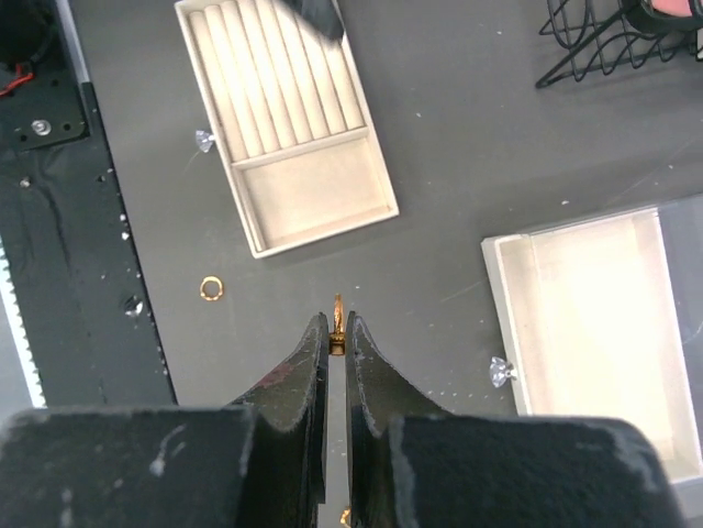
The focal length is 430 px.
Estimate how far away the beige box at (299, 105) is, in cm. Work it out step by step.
Physical size ~ 13.4 cm
Edge pixels: (213, 132), (361, 86)
Apparent size = sqrt((361 - 213)**2 + (132 - 86)**2) = 155 px
Distance from the camera = focal length * physical size / apparent size = 430 * 13.4 / 155 = 37.2 cm
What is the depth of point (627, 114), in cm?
40.0
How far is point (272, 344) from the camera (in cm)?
40.4
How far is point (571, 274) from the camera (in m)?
0.366
